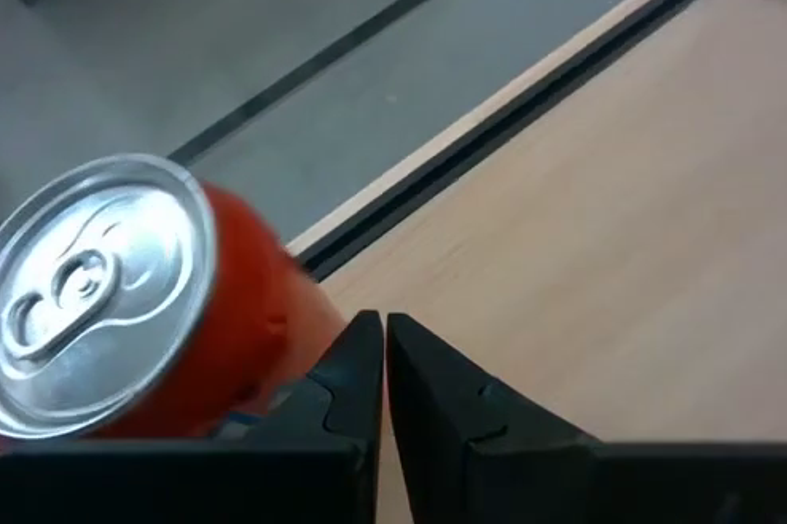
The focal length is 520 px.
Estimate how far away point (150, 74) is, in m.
1.803
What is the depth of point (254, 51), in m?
1.696
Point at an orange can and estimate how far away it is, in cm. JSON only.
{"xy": [145, 316], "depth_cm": 8.9}
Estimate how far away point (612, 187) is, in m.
0.199
